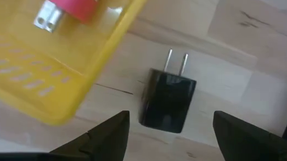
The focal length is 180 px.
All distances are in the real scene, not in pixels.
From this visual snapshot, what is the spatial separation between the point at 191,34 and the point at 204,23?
0.014m

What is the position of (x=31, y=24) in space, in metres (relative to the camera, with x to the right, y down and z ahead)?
(-0.080, -0.040, 0.134)

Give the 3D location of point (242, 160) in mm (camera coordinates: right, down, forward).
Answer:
(43, 35, 73)

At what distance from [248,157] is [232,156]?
13mm

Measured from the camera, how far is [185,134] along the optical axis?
15.7 cm

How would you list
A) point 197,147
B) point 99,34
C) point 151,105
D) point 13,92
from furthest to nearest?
point 197,147, point 99,34, point 151,105, point 13,92

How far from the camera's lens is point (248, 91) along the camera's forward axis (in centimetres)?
15.5

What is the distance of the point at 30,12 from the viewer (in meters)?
0.133

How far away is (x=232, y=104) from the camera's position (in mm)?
155

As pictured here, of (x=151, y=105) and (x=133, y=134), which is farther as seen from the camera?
(x=133, y=134)

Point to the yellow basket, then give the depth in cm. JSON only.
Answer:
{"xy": [44, 96], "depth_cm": 9.6}

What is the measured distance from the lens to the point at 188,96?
0.113 m

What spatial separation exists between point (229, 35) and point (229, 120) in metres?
0.090

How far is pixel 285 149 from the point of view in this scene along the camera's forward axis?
5.7 cm

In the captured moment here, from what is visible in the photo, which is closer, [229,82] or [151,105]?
[151,105]

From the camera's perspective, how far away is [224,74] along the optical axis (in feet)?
0.495

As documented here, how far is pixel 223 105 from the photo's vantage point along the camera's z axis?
0.154 m

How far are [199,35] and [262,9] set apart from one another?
0.060 meters
